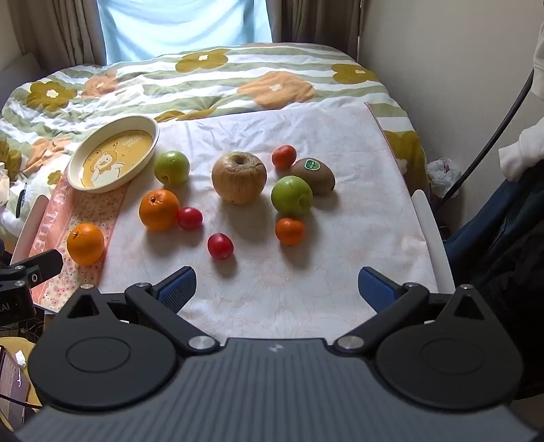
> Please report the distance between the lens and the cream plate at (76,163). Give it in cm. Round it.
Estimated at 38 cm.
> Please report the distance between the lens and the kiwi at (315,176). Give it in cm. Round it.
Estimated at 34 cm.
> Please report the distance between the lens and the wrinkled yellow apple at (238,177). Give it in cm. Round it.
Estimated at 31 cm.
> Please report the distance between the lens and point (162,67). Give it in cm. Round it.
Estimated at 101 cm.
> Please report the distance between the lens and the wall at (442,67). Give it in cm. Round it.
Estimated at 69 cm.
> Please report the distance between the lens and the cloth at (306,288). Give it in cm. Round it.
Estimated at 28 cm.
